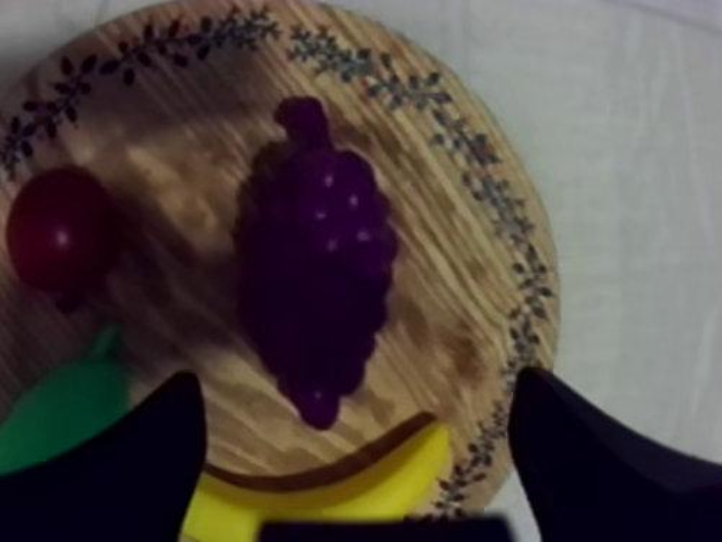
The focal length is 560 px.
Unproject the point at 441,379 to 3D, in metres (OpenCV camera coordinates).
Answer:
(0.042, 0.057, 0.286)

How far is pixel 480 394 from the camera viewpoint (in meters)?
0.289

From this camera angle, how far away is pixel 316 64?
0.242 metres

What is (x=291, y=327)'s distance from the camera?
0.212 m

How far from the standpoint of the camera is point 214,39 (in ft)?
0.746

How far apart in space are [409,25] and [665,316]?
0.806 ft

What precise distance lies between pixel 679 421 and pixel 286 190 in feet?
1.088

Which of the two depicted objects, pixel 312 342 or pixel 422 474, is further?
pixel 422 474

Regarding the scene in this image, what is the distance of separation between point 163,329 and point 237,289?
0.130 ft

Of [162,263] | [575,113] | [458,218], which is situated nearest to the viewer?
[162,263]

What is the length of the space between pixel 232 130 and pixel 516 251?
15.2 centimetres

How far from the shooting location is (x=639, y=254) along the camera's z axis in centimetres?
31.8

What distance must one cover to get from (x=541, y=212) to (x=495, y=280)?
4.3 centimetres

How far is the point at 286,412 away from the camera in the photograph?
26.8 cm

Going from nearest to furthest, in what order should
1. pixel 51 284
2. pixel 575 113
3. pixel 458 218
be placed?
pixel 51 284 < pixel 458 218 < pixel 575 113

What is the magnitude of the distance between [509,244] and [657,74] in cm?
16.6

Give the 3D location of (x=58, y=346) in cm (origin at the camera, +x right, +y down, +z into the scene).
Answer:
(-14.2, 3.5, 23.2)

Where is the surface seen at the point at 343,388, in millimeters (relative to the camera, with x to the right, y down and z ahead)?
(-7, 48, 225)

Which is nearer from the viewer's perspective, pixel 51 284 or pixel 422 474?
pixel 51 284

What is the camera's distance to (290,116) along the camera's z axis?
24.0 cm

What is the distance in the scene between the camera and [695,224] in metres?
0.331

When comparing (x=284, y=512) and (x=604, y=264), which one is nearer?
(x=284, y=512)

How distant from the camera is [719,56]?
0.325 metres
